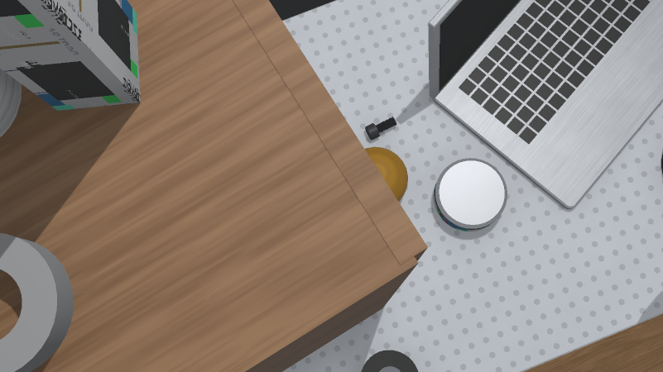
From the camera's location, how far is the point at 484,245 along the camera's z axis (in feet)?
3.117

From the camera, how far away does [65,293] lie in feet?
1.112

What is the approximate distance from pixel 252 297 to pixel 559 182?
0.681 meters

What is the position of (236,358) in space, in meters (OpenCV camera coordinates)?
(-0.041, 0.074, 0.340)

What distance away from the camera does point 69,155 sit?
1.179 ft

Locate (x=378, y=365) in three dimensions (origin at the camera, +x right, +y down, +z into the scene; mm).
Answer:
(54, 207, 910)

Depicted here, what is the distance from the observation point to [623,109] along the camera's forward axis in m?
0.963

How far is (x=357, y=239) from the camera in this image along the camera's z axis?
0.347m

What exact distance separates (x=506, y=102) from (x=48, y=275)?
28.89 inches

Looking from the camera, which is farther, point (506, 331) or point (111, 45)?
point (506, 331)

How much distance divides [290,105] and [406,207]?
616 millimetres

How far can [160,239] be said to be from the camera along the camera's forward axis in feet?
1.151

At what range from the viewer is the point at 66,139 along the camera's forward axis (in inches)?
14.21

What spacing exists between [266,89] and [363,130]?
625mm

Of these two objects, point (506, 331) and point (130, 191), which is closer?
point (130, 191)

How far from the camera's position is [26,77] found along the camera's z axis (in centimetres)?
31.7
